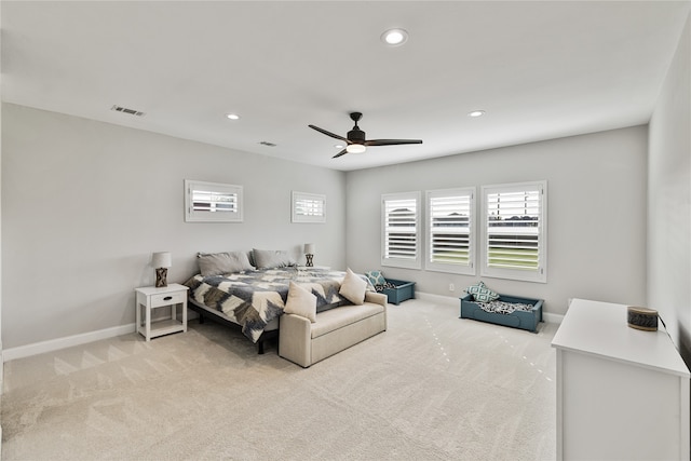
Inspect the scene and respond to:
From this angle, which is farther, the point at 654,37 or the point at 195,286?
the point at 195,286

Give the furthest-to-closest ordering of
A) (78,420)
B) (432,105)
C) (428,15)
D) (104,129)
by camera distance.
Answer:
1. (104,129)
2. (432,105)
3. (78,420)
4. (428,15)

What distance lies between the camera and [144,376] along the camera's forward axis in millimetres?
3023

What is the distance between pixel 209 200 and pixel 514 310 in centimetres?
487

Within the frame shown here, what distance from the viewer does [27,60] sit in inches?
97.8

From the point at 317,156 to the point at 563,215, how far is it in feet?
13.1

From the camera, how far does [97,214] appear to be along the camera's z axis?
155 inches

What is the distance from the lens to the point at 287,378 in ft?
9.85

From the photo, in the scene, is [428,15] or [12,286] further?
[12,286]

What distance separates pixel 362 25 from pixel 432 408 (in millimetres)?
2836

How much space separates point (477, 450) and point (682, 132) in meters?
2.47

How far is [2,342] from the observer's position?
10.9 ft

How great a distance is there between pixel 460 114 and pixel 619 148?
7.62 ft

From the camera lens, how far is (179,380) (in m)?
2.94

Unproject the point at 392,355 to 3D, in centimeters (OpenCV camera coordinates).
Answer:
(52, 140, 351)

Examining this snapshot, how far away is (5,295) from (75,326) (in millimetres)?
735

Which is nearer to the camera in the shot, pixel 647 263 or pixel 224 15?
pixel 224 15

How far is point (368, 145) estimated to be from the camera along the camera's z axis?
11.8ft

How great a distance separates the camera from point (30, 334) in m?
3.52

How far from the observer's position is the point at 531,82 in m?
2.81

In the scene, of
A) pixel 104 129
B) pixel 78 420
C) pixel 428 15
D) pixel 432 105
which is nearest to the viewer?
pixel 428 15

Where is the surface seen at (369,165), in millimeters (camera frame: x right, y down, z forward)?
(510, -1361, 6613)

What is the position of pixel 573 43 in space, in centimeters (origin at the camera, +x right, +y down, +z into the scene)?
(160, -131, 221)
